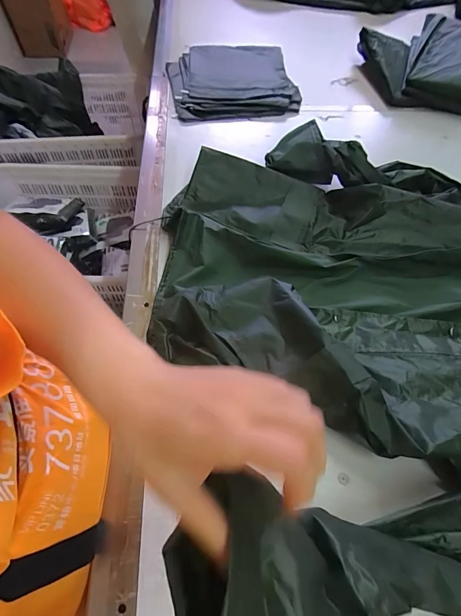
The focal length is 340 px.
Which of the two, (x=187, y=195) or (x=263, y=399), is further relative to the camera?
(x=187, y=195)

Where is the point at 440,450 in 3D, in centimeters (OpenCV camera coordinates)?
(22.5, 15.2, 34.8)

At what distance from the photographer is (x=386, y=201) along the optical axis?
0.584 m

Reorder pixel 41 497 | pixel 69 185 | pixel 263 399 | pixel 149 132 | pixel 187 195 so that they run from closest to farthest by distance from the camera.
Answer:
pixel 263 399 < pixel 41 497 < pixel 187 195 < pixel 149 132 < pixel 69 185

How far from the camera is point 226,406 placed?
0.557 feet

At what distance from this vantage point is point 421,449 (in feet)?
1.140

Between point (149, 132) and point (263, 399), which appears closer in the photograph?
point (263, 399)

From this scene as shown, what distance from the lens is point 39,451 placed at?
0.969 feet

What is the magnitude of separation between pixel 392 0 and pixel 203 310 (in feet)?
4.898

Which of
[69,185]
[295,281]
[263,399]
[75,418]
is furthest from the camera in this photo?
[69,185]

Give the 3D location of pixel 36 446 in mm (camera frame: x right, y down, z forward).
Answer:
(-168, 120, 294)

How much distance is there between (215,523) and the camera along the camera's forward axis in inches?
6.96

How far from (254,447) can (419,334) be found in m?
0.444

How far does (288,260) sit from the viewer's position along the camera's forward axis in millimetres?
558

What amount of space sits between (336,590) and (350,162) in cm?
63.7

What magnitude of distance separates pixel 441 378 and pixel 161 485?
406 millimetres

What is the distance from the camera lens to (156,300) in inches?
20.81

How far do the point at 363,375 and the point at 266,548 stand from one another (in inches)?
9.91

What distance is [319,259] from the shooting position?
22.16 inches

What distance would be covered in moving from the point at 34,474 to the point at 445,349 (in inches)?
20.60

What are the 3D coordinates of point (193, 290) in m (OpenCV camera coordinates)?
(-0.052, -0.025, 0.492)

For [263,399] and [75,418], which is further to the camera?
[75,418]

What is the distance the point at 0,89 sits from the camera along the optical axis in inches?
61.65
